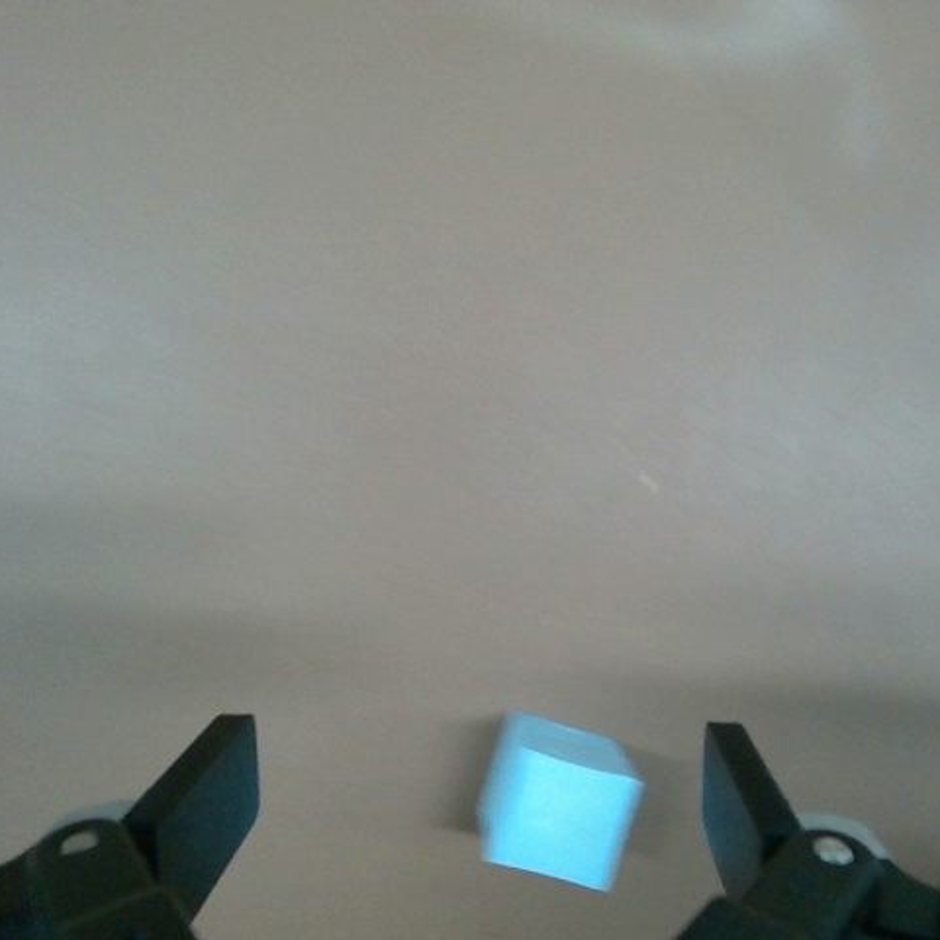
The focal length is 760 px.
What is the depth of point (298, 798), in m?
0.41
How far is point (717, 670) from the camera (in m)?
0.43
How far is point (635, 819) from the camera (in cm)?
42.6
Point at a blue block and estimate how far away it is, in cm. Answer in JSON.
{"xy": [559, 798], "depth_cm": 37.1}
